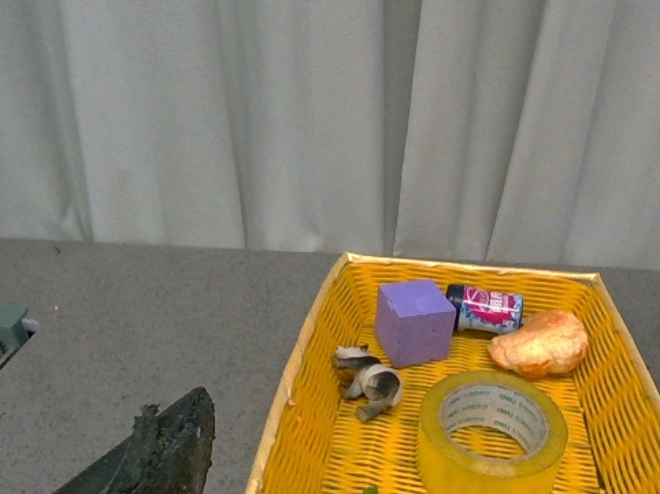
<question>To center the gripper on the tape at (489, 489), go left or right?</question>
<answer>right</answer>
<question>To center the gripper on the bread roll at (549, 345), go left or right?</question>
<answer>right</answer>
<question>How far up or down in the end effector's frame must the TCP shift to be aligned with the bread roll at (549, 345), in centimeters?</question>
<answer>down by 20.9 centimeters</answer>
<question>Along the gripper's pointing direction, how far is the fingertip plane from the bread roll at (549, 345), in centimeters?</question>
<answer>33.2 centimeters</answer>
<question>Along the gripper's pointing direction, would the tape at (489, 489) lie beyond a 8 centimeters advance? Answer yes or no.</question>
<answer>yes</answer>
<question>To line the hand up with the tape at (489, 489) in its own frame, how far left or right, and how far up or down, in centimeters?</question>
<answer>right by 6.0 centimeters, down by 22.5 centimeters</answer>
